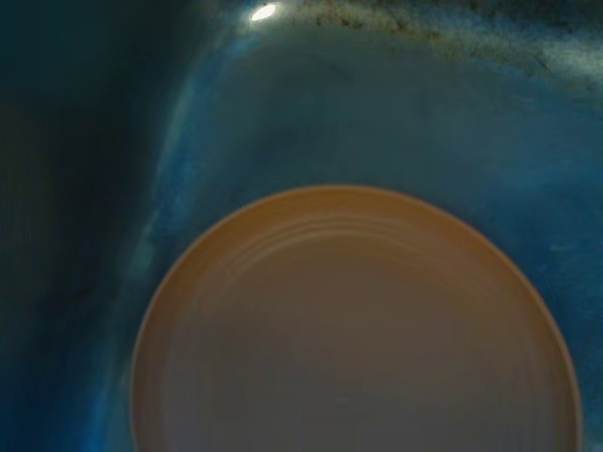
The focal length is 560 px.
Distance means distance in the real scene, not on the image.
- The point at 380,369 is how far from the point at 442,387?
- 2.3 centimetres.
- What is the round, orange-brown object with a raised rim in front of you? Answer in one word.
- Plate
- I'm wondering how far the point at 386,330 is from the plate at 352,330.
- 1.3 centimetres.
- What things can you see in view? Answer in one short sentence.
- I can see a round orange-brown plate lying on a bluish surface that looks like a basin with a stained edge.
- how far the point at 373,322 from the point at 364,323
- 0.4 centimetres.
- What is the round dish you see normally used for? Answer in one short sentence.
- It is normally used for serving and eating food.
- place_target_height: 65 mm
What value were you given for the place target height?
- 65 mm
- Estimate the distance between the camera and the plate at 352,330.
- 21.8 centimetres.
